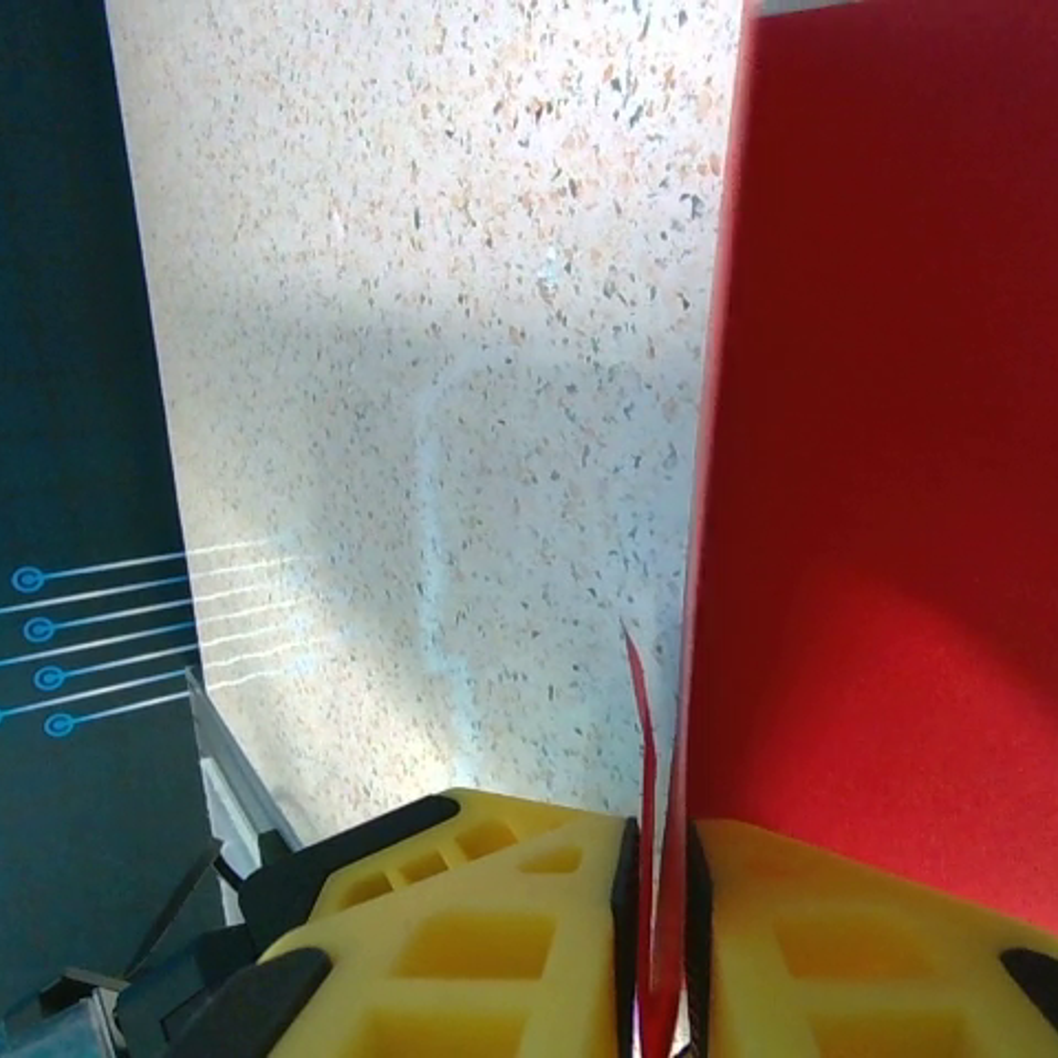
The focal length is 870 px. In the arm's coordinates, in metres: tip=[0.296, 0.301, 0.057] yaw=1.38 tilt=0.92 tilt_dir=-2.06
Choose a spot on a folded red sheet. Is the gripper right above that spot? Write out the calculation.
Folded red sheet: at (997, 486)
Going straight down, the gripper lands at: (892, 747)
Gap right in the picture ~ 0.011 m
Gap up in the picture ~ 0.038 m
Picture right, in the arm's axes = (cos(yaw), sin(yaw)) = (cos(1.38), sin(1.38)) = (0.190, 0.982)
Picture up, in the arm's axes = (-sin(yaw), cos(yaw)) = (-0.982, 0.190)
Move = gap right * picture right + gap up * picture up = 0.011 * (0.190, 0.982) + 0.038 * (-0.982, 0.190) = (-0.035, 0.018) m
Goal = tip + move = (0.296, 0.301) + (-0.035, 0.018) = (0.261, 0.319) m
Distance to move = sqrt((-0.035)**2 + 0.018**2) = 0.039 m
Lined up (within 0.02 m)? 0.039 >= 0.02, so no
